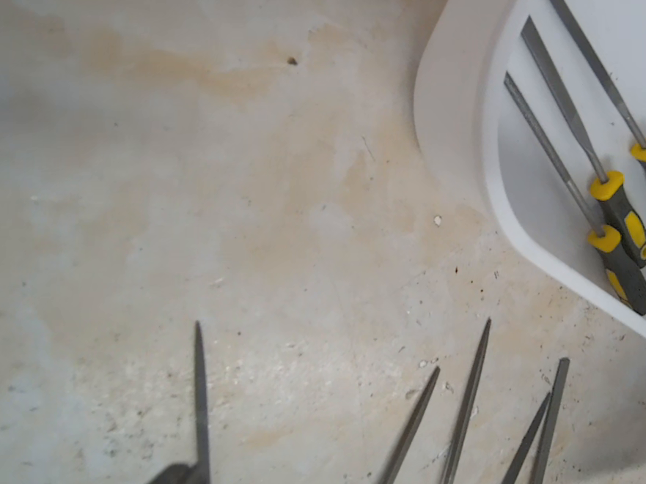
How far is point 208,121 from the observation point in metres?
0.16

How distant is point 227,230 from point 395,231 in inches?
2.55

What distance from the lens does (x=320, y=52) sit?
16.5 cm

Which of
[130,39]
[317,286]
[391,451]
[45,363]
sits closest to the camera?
[130,39]

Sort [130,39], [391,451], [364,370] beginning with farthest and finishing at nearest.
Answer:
[391,451] > [364,370] > [130,39]

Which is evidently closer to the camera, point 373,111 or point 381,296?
point 373,111

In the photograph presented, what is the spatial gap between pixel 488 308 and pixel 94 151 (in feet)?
0.56

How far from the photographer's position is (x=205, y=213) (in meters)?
0.17

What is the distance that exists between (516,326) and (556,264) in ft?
0.35

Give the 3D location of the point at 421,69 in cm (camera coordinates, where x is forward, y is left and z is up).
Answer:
(16.8, -3.6, 5.7)

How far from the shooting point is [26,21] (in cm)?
14.0

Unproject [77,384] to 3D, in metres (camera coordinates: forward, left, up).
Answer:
(0.177, 0.074, -0.040)

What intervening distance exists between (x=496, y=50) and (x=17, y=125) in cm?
12.9

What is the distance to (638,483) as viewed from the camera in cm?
33.3

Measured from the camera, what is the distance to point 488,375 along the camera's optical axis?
24.4 centimetres

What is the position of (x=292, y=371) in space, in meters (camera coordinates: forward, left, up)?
(0.202, 0.009, -0.046)

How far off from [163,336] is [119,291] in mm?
21

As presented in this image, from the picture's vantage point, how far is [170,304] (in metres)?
0.18

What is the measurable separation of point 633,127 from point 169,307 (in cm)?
21.4

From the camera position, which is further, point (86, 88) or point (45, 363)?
point (45, 363)

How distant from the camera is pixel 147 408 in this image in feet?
0.61

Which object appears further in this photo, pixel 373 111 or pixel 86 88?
pixel 373 111

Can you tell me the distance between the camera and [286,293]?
0.626ft
